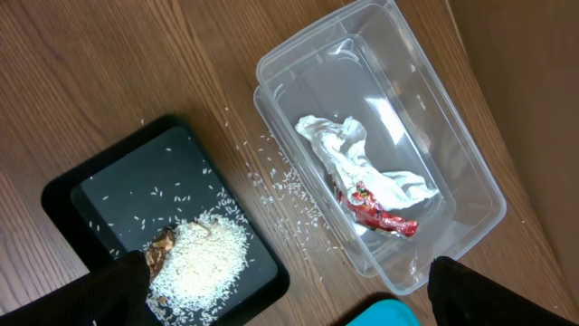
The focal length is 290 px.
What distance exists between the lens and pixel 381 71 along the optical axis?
43.3cm

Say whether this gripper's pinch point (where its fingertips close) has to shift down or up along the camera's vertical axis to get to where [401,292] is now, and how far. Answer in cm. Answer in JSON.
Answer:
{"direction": "down", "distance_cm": 11.3}

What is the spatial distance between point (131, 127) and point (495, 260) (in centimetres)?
59.5

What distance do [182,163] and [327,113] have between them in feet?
0.70

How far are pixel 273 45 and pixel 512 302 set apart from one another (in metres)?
0.41

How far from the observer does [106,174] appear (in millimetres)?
373

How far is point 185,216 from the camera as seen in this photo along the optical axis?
0.39 m

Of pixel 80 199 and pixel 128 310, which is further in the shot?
pixel 80 199

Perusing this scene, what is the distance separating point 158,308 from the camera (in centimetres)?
38.3

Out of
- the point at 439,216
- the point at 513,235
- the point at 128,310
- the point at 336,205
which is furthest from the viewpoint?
the point at 513,235

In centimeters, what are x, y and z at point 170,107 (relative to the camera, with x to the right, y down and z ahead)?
(-16.0, -7.6, 39.0)

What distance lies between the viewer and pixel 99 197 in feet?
1.22

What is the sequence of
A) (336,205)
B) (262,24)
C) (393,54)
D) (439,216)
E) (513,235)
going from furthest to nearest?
(513,235)
(439,216)
(262,24)
(393,54)
(336,205)

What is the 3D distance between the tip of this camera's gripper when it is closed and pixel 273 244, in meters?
0.33

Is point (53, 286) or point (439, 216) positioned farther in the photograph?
point (439, 216)

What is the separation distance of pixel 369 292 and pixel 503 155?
0.32 meters

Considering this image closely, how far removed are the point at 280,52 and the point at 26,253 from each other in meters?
0.39

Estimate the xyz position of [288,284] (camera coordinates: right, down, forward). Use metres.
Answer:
(-0.004, 0.171, 0.417)

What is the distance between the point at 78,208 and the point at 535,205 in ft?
2.27

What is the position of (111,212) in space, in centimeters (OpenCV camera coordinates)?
(-23.0, 6.1, 37.3)

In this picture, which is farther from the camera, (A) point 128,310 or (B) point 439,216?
(B) point 439,216

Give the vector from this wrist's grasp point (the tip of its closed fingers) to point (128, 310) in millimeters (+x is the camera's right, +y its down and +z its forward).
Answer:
(-46, 8, -11)

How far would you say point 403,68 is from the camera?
38.5 cm

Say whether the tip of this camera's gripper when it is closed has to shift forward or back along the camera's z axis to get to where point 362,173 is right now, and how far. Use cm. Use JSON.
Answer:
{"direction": "forward", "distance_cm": 28.5}

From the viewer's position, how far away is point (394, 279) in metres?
0.36

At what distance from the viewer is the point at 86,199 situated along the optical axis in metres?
0.37

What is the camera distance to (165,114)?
38.7cm
